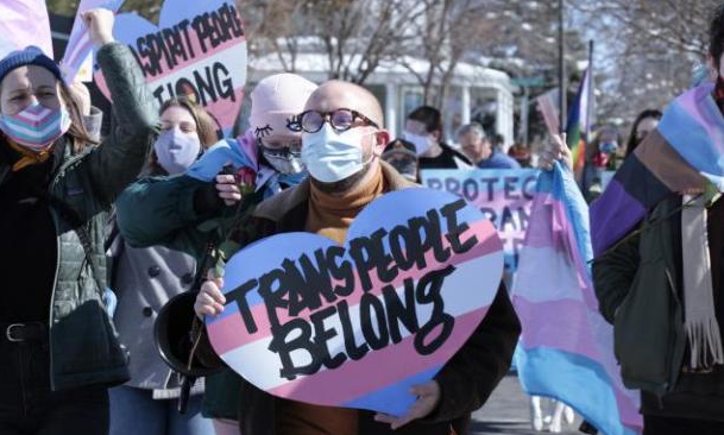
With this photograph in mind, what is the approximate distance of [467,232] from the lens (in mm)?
3864

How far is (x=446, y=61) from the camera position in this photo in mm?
38726

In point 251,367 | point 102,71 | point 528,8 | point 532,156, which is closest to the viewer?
point 251,367

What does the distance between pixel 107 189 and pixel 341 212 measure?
978 mm

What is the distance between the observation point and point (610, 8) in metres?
27.3

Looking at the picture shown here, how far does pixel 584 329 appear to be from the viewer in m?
7.24

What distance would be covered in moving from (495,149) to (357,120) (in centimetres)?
1221

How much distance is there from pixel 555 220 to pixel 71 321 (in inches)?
159

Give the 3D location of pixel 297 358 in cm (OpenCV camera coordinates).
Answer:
(-16, 34, 379)

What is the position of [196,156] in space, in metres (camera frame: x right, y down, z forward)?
(-0.60, -0.22, 5.68)

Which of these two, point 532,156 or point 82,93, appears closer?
point 82,93

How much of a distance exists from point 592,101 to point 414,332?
21.4 meters

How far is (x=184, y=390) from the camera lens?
14.9 feet

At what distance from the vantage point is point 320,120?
153 inches

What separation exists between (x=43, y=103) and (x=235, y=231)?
0.82m

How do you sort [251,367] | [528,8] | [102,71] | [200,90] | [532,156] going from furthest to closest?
[528,8]
[532,156]
[200,90]
[102,71]
[251,367]

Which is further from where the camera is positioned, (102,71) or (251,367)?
(102,71)

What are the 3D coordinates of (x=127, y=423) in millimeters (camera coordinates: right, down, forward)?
(-821, 723, 5465)

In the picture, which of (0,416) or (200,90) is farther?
(200,90)

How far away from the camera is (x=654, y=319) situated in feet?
13.4

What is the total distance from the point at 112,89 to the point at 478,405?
1.45 m

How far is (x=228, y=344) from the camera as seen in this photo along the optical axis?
149 inches

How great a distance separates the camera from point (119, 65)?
4.47 metres
